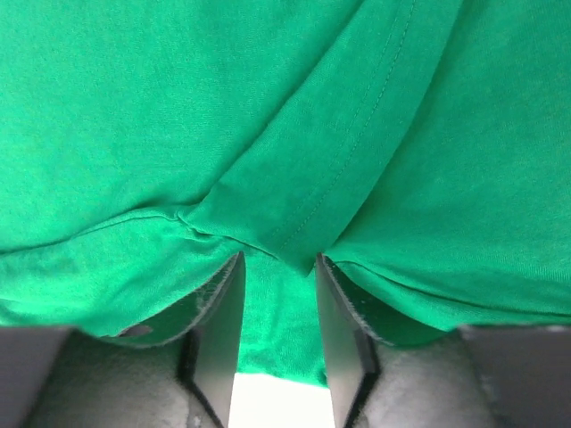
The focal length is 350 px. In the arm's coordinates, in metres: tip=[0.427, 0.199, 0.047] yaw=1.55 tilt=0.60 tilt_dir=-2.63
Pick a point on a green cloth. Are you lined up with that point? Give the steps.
Green cloth: pixel (389, 135)
Where the gripper would land if lowered straight down: (294, 242)
Gap right in the image ≈ 0.039 m
Gap up in the image ≈ 0.052 m
Image right, in the arm's axes = (cos(yaw), sin(yaw)) = (cos(1.55), sin(1.55)) = (0.021, 1.000)
Image up, in the arm's axes = (-sin(yaw), cos(yaw)) = (-1.000, 0.021)
Move = gap right × image right + gap up × image up = 0.039 × (0.021, 1.000) + 0.052 × (-1.000, 0.021) = (-0.051, 0.040) m
Target = tip + move = (0.427, 0.199) + (-0.051, 0.040) = (0.376, 0.239) m
Distance to move = √((-0.051)² + 0.040²) = 0.065 m
Lined up (within 0.02 m)? 0.065 ≥ 0.02, so no
